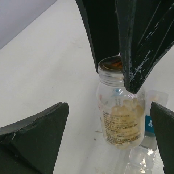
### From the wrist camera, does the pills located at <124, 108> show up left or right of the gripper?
right

